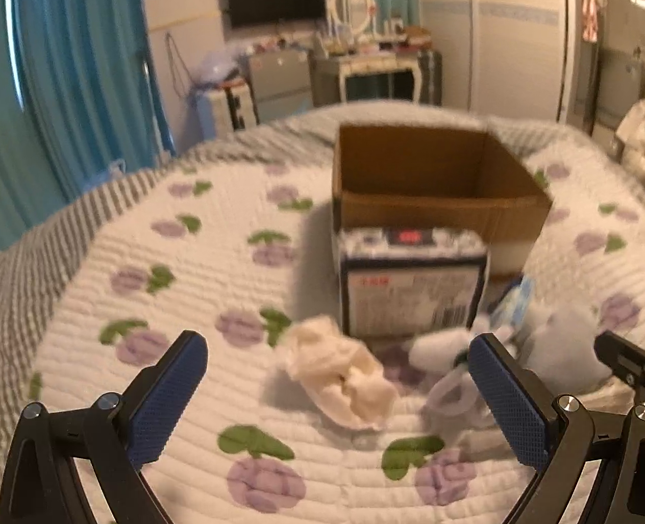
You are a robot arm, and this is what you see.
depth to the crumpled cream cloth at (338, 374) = 21cm
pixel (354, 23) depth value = 191cm
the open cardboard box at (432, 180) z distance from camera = 42cm
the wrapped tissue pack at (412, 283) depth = 22cm
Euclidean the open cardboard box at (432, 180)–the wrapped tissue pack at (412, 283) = 26cm
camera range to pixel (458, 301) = 23cm
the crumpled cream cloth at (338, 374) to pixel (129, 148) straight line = 216cm
